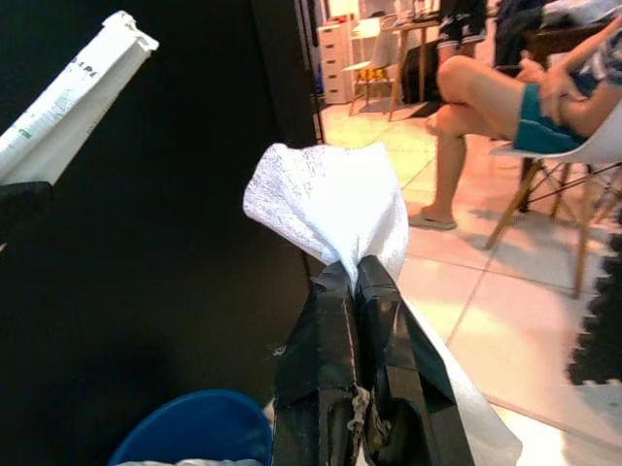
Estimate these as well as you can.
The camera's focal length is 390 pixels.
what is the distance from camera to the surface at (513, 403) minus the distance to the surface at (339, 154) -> 0.797 m
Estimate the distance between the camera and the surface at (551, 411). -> 0.894 m
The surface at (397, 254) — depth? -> 0.117 m
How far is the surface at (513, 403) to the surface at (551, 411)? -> 0.077 m
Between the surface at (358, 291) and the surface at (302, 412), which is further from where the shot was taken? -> The surface at (358, 291)
